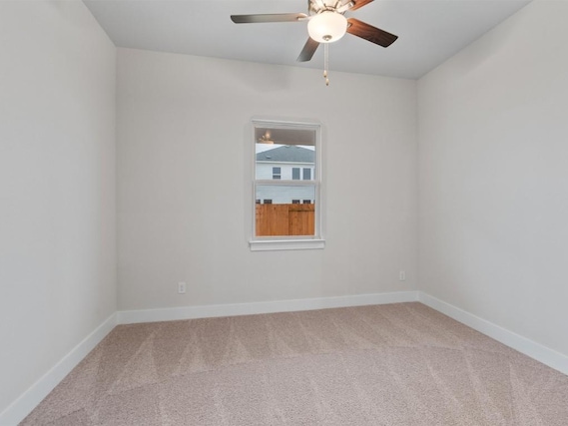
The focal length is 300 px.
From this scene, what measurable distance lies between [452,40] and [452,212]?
68.6 inches

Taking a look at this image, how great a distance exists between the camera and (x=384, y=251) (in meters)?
3.72

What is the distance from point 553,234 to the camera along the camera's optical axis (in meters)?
2.18

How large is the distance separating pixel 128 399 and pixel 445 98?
157 inches

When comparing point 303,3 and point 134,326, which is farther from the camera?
point 134,326

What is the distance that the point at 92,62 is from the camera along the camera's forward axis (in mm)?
2592

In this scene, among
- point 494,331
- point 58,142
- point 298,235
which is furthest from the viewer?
point 298,235

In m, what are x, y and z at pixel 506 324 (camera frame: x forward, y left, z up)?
(2.56, -1.98, -0.99)

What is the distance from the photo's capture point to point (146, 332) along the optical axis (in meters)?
2.90

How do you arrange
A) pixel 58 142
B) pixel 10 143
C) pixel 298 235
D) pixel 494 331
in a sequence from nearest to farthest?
pixel 10 143, pixel 58 142, pixel 494 331, pixel 298 235

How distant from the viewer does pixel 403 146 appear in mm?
3769

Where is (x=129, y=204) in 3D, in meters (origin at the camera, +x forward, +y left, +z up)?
(3.14, 1.61, 0.09)

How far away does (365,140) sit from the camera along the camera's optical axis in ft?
12.0

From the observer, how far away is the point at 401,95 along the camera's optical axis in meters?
3.76

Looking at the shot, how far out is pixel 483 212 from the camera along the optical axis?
9.19ft

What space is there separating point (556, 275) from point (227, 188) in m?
3.04

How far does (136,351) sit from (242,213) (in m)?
1.63

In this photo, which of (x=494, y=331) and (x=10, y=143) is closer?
(x=10, y=143)

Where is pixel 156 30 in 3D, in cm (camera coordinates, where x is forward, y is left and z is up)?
(279, 118, 170)

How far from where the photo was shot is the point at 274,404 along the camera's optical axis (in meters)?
1.81

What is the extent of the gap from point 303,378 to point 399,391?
64 centimetres

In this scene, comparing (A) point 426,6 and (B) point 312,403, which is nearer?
(B) point 312,403

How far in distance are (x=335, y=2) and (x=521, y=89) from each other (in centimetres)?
178
